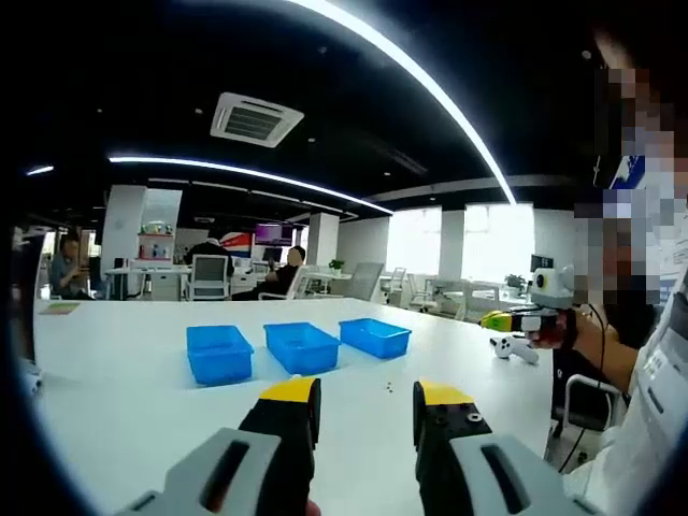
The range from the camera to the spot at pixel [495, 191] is 136 inches.
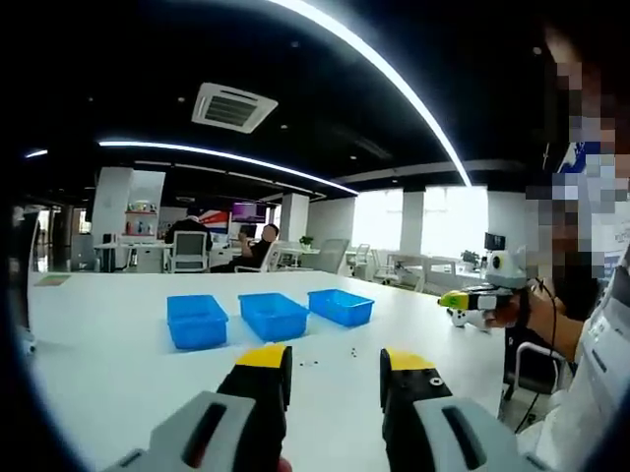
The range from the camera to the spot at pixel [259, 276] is 42 inches.
